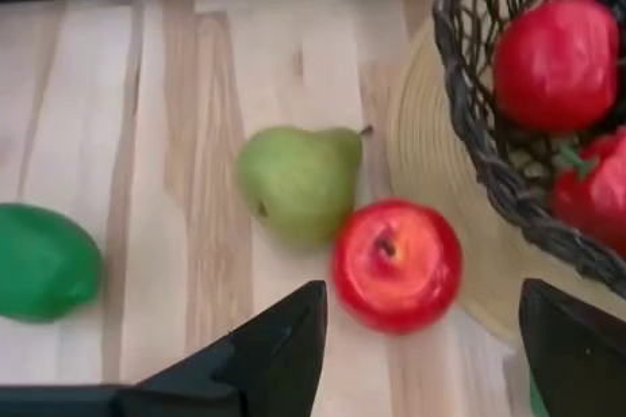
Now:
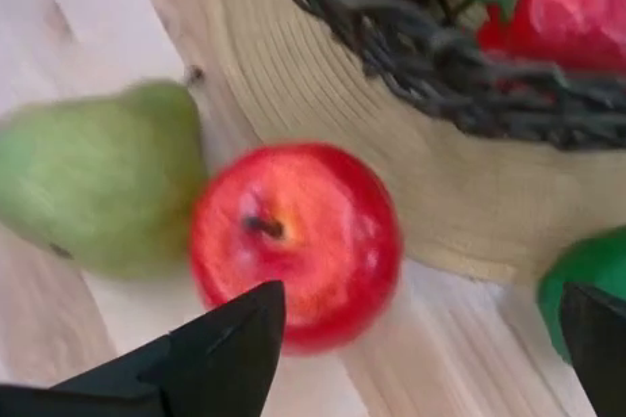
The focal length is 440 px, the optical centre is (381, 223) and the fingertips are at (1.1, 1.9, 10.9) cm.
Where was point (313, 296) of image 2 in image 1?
[396, 296]
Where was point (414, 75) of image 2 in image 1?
[503, 201]
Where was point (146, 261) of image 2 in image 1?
[301, 237]
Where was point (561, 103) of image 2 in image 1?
[578, 249]
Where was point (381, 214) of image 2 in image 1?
[453, 268]
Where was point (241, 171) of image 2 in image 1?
[385, 209]
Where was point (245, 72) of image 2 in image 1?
[399, 140]
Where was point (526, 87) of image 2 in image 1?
[559, 233]
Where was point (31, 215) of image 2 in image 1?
[265, 189]
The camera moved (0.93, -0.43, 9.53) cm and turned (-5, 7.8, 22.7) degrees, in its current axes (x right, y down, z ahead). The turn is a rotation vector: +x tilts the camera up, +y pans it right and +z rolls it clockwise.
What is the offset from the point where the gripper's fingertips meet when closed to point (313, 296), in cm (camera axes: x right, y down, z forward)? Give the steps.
In image 1: (396, 296)
Lens distortion: small
Without the rotation = (396, 296) rotated by (5, -7.8, -22.7) degrees = (357, 258)
Disparity in x = 357 − 313 = 44 px
Pixels from centre = 357 − 381 = -24 px
Depth = (focal length × move right − pixels from centre × move ahead) ÷ disparity = (440 × 0.93 − (-24) × 9.53) ÷ 44 = (409.2 − (-228.72)) ÷ 44 = 637.92 ÷ 44 = 14.5 cm
Right of the camera = (x − centre x) × depth ÷ focal length = (313 − 381) × 14.5 ÷ 440 = -2.2 cm
Down from the camera = (y − centre y) × depth ÷ focal length = (296 − 223) × 14.5 ÷ 440 = 2.4 cm
Offset = (right, down, depth) − fingertips = (-2.2, 2.4, 14.5) − (1.1, 1.9, 10.9) = (-3.3, 0.5, 3.6) cm
Between the fingers? no
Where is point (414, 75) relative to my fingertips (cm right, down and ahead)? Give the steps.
In image 1: (503, 201)
Lens distortion: small
Without the rotation = (503, 201) rotated by (5, -7.8, -22.7) degrees = (418, 131)
Disparity in y = 131 − 75 = 56 px
Pixels from centre = 131 − 223 = -92 px
Depth = (focal length × move down − pixels from centre × move ahead) ÷ disparity = (440 × (-0.43) − (-92) × 9.53) ÷ 56 = (-189.2 − (-876.76)) ÷ 56 = 687.56 ÷ 56 = 12.3 cm
Right of the camera = (x − centre x) × depth ÷ focal length = (414 − 381) × 12.3 ÷ 440 = 0.9 cm
Down from the camera = (y − centre y) × depth ÷ focal length = (75 − 223) × 12.3 ÷ 440 = -4.1 cm
Offset = (right, down, depth) − fingertips = (0.9, -4.1, 12.3) − (1.1, 1.9, 10.9) = (-0.2, -6.0, 1.4) cm
Between the fingers? no
